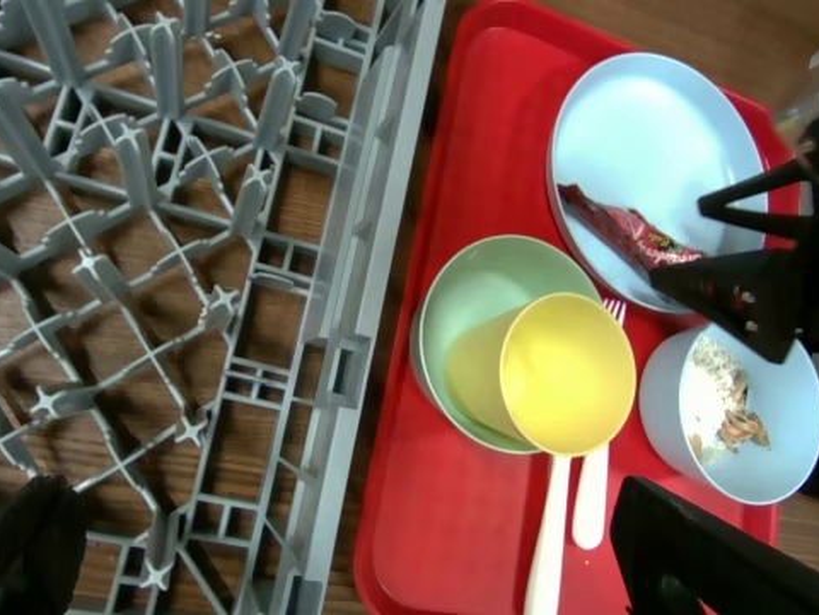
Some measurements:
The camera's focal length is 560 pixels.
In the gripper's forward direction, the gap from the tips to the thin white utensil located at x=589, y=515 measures 18.4cm.
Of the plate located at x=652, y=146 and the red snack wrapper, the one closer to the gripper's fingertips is the red snack wrapper.
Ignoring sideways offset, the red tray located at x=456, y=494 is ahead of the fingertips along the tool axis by 17.9cm.
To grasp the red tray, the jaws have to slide right.
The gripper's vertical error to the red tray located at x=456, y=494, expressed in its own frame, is 17.4cm down.
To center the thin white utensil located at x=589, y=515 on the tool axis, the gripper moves 15.2cm to the right and 19.6cm down.
